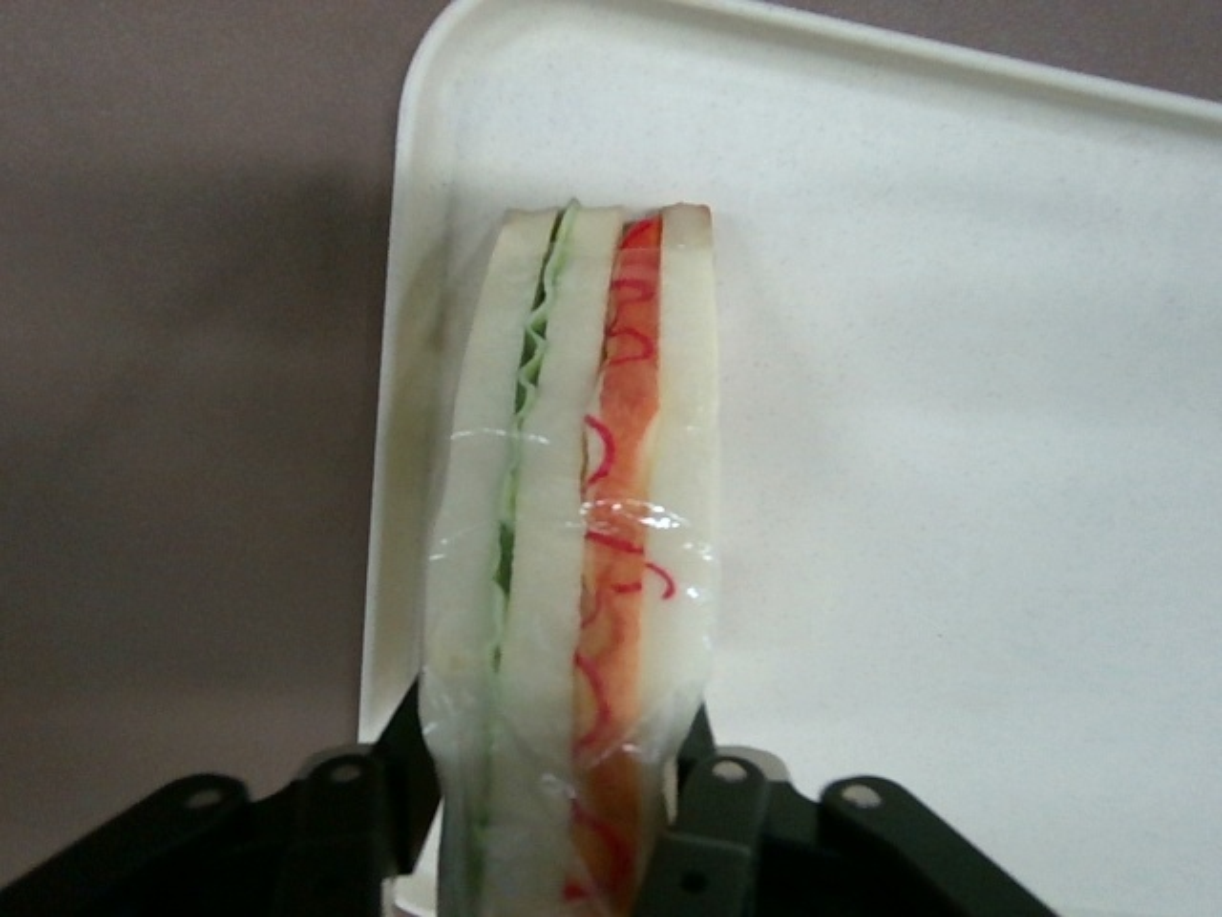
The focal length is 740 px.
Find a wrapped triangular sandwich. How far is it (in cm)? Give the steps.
Pixel: (575, 575)
Edges: (431, 551), (716, 570)
Span in the image = √((716 − 431)² + (570 − 551)²) = 286 px
Actual span ≈ 4.8 cm
Distance from the camera = focal length × actual span ÷ span in the image = 740 × 4.8 ÷ 286 = 12.4 cm
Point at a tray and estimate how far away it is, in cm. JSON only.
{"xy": [955, 383], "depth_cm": 18.9}
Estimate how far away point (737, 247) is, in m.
0.173
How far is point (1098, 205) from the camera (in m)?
0.176
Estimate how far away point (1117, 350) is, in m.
0.189
